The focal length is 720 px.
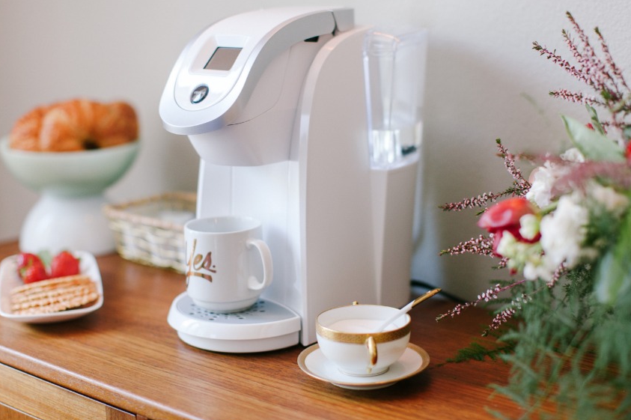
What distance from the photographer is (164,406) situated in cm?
70

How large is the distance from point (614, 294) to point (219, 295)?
1.48ft

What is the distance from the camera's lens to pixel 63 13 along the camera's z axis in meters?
1.47

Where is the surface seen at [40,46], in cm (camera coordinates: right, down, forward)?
(-60, -36, 154)

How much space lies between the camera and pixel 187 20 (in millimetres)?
1270

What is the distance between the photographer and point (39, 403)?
824 millimetres

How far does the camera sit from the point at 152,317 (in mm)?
953

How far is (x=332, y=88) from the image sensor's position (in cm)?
84

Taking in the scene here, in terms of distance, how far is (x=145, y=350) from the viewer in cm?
84

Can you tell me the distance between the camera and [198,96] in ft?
2.63

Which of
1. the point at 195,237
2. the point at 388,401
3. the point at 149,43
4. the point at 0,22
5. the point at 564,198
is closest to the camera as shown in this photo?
the point at 564,198

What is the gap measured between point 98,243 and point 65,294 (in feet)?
1.00

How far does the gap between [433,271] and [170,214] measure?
0.47 meters

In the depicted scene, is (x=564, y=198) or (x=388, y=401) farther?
(x=388, y=401)

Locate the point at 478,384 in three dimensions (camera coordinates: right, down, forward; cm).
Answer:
(17, 18, 75)

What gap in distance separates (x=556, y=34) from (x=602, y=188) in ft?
1.34

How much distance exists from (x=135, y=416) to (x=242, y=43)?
426 mm

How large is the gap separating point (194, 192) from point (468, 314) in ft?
1.98

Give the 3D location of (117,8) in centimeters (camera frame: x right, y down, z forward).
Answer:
(-38, -39, 137)

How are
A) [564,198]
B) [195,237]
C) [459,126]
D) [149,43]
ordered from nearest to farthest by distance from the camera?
[564,198] → [195,237] → [459,126] → [149,43]

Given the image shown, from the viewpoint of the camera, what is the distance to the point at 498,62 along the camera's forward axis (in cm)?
95

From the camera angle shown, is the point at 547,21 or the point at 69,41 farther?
the point at 69,41
